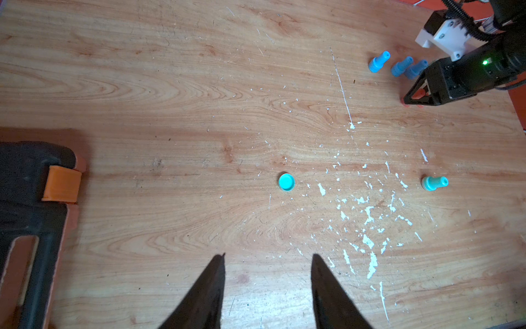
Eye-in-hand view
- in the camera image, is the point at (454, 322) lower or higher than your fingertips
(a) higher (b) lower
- (b) lower
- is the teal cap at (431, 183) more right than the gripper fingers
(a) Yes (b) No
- (a) Yes
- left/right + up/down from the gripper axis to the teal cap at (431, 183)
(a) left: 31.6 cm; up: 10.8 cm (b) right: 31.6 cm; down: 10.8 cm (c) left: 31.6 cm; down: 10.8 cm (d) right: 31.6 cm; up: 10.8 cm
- (b) right: 31.6 cm; down: 10.8 cm
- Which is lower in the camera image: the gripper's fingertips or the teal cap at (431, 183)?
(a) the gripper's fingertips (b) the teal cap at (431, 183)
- (a) the gripper's fingertips
